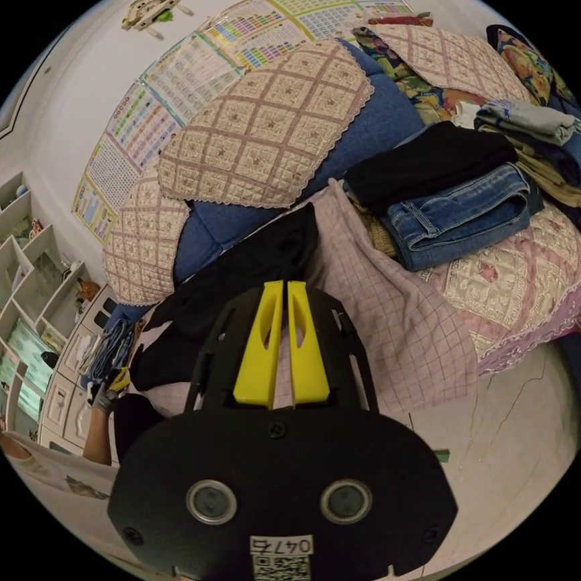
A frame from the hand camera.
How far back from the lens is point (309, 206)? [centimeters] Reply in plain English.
Point (309, 206) is at a depth of 58.0 centimeters.
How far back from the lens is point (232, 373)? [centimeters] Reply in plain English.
Point (232, 373) is at a depth of 6.6 centimeters.
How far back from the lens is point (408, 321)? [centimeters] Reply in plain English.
Point (408, 321) is at a depth of 21.8 centimeters.
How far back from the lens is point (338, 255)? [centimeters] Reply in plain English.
Point (338, 255) is at a depth of 37.0 centimeters.
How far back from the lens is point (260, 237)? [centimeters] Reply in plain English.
Point (260, 237) is at a depth of 60.7 centimeters.
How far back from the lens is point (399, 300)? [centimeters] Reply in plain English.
Point (399, 300) is at a depth of 24.3 centimeters.
